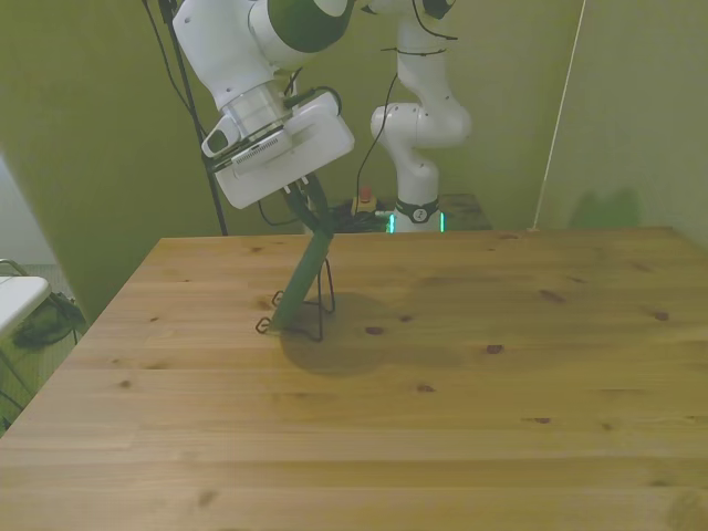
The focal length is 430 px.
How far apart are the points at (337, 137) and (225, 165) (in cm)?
16.4
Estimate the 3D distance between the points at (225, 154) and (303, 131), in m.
0.113
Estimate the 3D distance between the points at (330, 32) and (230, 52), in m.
0.122
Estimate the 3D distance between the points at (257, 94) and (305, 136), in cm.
7.9
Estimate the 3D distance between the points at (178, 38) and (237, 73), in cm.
8.3
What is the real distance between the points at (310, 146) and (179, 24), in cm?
20.6
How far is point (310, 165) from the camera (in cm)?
58.3
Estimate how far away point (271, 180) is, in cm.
60.0
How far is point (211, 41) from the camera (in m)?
0.511
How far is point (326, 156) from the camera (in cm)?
57.5
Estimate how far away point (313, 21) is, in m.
0.503
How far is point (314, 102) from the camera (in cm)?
55.1
